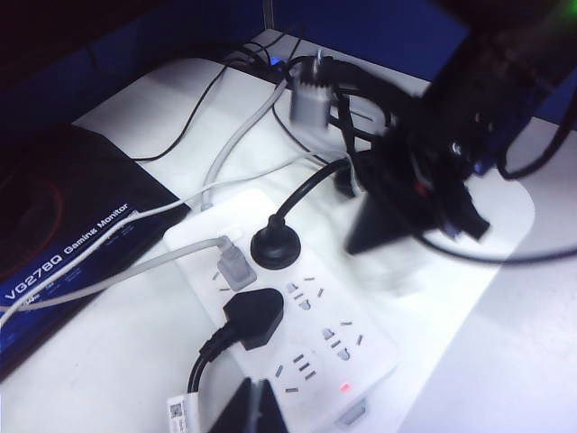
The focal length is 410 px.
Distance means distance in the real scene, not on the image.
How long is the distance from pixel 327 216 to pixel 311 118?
15.0 cm

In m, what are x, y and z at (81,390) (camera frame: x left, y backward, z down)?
(0.150, -0.287, 0.121)

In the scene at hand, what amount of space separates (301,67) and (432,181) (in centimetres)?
9.9

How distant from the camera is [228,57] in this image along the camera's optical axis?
58.1 centimetres

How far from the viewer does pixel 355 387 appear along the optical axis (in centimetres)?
25.0

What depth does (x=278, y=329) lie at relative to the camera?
0.275m

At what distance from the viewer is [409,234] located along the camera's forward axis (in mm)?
280

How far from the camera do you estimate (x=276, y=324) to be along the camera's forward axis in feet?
0.888

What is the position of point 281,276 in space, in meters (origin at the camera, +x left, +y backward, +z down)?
(0.011, -0.300, 0.043)

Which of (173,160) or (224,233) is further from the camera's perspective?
(173,160)

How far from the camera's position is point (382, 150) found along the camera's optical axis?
250 mm

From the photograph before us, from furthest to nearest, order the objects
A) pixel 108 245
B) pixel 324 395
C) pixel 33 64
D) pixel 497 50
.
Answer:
1. pixel 108 245
2. pixel 33 64
3. pixel 324 395
4. pixel 497 50

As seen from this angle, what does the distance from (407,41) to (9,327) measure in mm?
575

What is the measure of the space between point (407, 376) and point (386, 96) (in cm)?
18.6

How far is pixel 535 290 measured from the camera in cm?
37.9

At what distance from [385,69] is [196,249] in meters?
0.483

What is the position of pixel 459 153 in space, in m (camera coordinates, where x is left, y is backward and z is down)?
(-0.090, -0.228, -0.035)

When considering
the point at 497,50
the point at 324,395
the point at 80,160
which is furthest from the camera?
the point at 80,160

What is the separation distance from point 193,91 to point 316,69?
310mm

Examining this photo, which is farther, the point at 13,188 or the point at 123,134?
the point at 123,134

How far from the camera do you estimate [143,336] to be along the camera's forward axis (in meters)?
0.310

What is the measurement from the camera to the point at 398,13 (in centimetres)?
56.9
